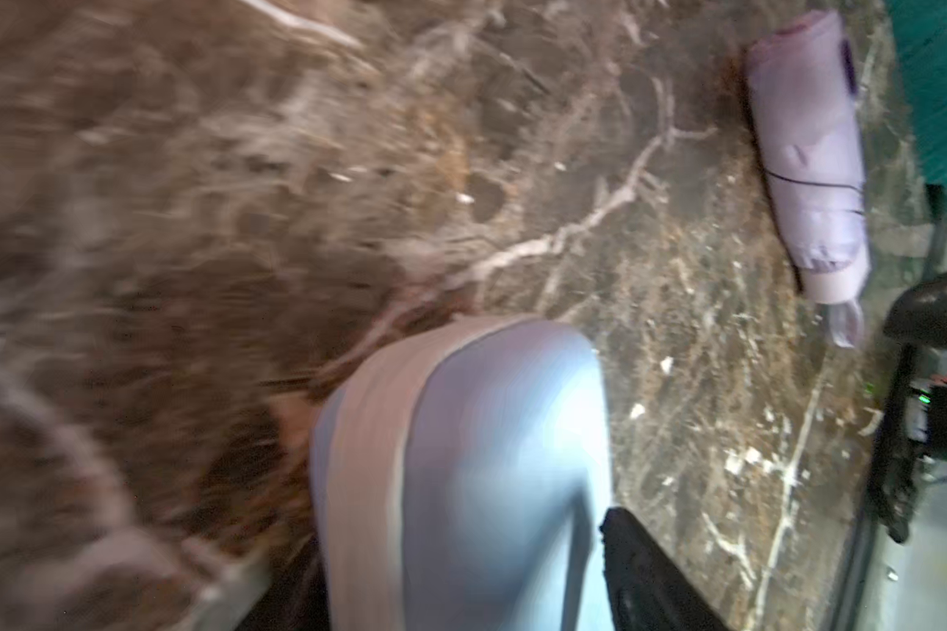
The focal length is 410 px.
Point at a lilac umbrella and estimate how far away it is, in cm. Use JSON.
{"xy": [805, 155], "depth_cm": 22.9}
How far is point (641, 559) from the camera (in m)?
0.08
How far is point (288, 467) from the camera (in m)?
0.11
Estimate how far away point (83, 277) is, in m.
0.09
